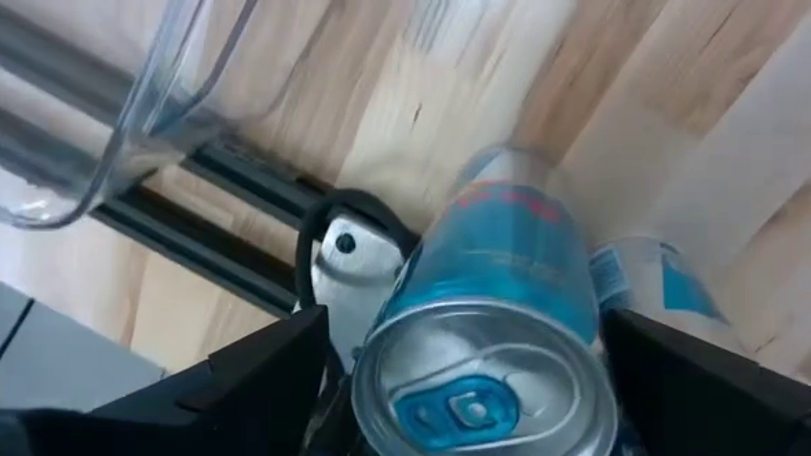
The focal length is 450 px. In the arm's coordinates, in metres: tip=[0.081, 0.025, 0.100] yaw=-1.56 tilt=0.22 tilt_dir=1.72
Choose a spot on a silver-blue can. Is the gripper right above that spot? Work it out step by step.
Silver-blue can: pixel (485, 372)
Where the gripper would land: (499, 207)
Error right in the picture: about 0.006 m (as if seen from straight overhead; perspective puts the point's pixel left of the landing spot)
Error up in the picture: about 0.006 m (as if seen from straight overhead; perspective puts the point's pixel below the landing spot)
Picture right, in the arm's axes = (cos(yaw), sin(yaw)) = (cos(-1.56), sin(-1.56)) = (0.011, -1.000)
Picture up, in the arm's axes = (-sin(yaw), cos(yaw)) = (1.000, 0.011)
Move = error right * picture right + error up * picture up = 0.006 * (0.011, -1.000) + 0.006 * (1.000, 0.011) = (0.006, -0.006) m
Target = tip + move = (0.081, 0.025) + (0.006, -0.006) = (0.087, 0.019) m
Distance to move = sqrt(0.006^2 + (-0.006)^2) = 0.008 m
Lined up (within 0.02 m)? 0.008 < 0.02, so yes
